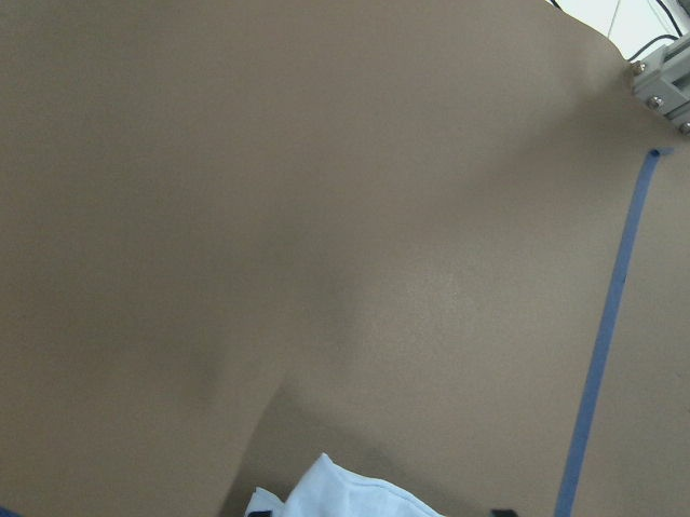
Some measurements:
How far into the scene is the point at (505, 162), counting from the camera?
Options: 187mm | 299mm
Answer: 299mm
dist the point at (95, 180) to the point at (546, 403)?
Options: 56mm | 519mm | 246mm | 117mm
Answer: 246mm
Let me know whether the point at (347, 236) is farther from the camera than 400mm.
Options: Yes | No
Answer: No
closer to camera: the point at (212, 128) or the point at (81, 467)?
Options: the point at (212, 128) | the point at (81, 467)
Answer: the point at (81, 467)
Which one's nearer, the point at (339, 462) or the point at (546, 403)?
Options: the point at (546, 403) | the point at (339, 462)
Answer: the point at (339, 462)
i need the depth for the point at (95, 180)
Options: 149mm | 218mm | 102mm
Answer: 218mm
